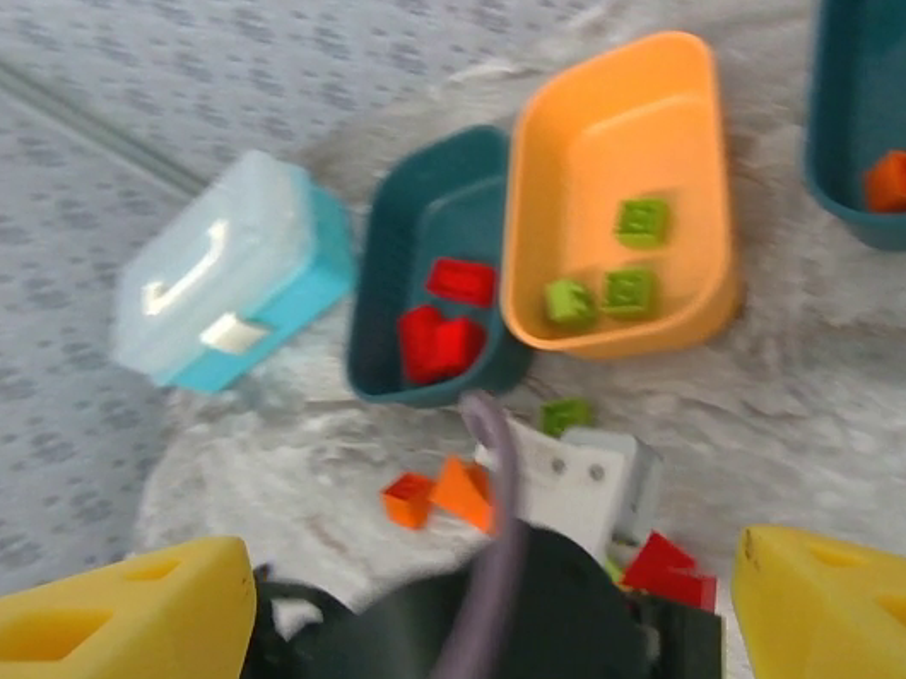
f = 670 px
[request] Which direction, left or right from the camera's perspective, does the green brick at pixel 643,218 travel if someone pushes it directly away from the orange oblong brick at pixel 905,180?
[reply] left
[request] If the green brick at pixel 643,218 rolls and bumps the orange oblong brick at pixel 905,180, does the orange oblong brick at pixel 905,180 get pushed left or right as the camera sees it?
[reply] right
